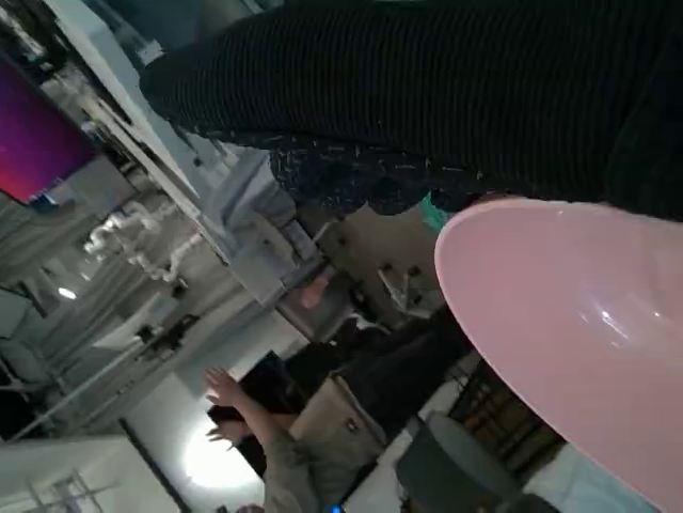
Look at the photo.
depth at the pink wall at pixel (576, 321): 18.2cm
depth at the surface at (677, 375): 17.1cm
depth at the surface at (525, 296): 17.1cm
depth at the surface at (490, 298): 16.9cm
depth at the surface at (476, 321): 17.8cm
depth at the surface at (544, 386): 19.1cm
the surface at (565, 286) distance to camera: 17.3cm
